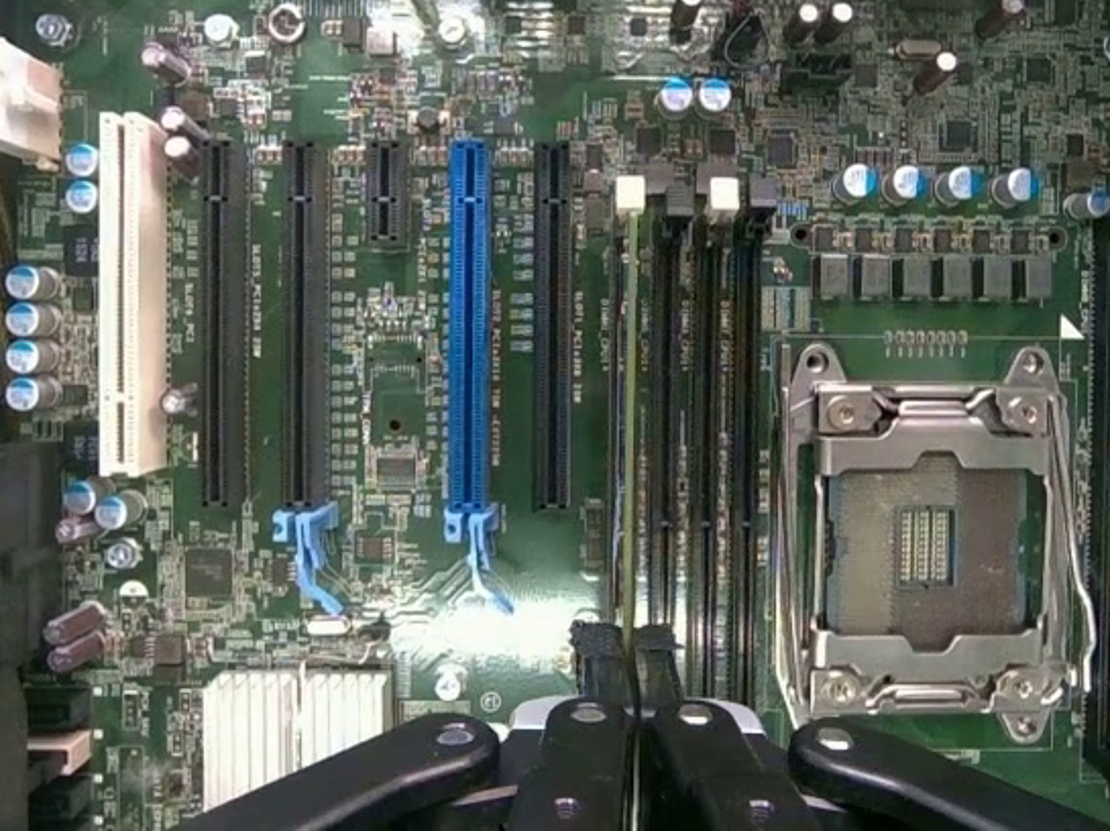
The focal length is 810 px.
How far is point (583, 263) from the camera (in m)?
0.203
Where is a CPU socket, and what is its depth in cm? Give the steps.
Position in the image: (927, 581)
Endpoints: (931, 712), (937, 384)
Size in the image = sqrt((937 - 931)**2 + (712 - 384)**2) = 328 px
Real size ~ 8.4 cm
Depth = focal length * real size / size in the image = 810 * 8.4 / 328 = 20.7 cm
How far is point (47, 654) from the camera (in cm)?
19.6
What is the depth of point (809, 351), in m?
0.204
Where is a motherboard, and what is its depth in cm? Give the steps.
Position in the image: (345, 343)
Endpoints: (9, 398), (1094, 394)
Size in the image = sqrt((1094 - 9)**2 + (398 - 394)**2) = 1085 px
Real size ~ 27.2 cm
Depth = focal length * real size / size in the image = 810 * 27.2 / 1085 = 20.3 cm
